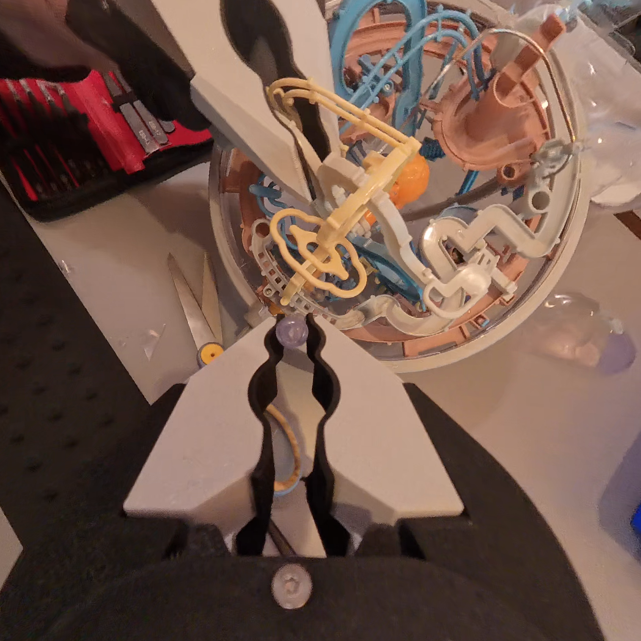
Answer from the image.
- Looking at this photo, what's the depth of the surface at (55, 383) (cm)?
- 21.3 centimetres from the camera.
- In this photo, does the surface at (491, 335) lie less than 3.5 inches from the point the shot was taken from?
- No.
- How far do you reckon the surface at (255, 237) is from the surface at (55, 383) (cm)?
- I'd say 16.9 centimetres.
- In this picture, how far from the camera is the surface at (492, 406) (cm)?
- I'd estimate 27.7 centimetres.
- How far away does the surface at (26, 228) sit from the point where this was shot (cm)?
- Somewhere near 25.7 centimetres.
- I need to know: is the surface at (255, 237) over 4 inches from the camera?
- Yes.
